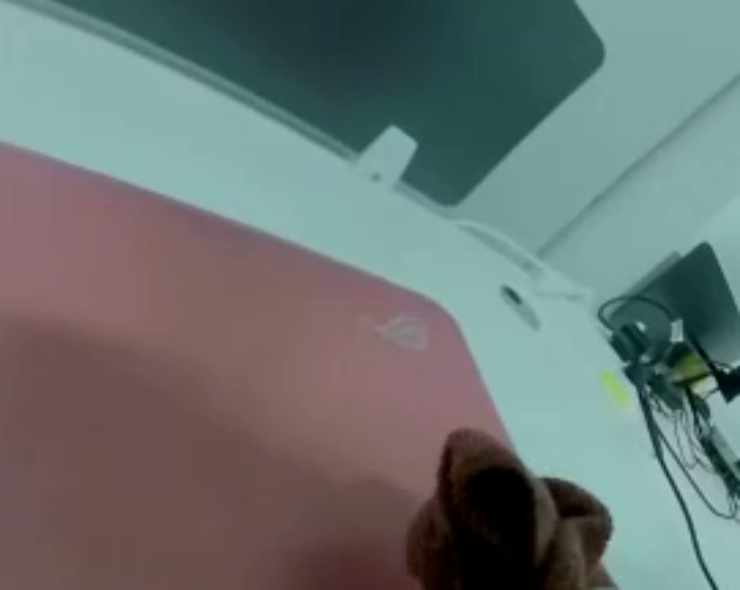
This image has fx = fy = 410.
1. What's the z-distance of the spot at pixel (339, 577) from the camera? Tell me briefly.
12.3 centimetres or so.
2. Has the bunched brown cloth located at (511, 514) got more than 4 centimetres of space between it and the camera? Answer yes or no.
yes
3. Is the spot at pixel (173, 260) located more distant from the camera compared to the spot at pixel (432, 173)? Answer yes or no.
no
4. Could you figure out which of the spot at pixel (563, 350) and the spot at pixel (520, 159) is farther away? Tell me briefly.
The spot at pixel (520, 159), I'd say.
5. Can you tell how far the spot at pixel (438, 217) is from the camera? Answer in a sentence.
That's 48.4 centimetres.
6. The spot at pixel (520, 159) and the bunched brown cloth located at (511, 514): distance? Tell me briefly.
About 75.7 centimetres.
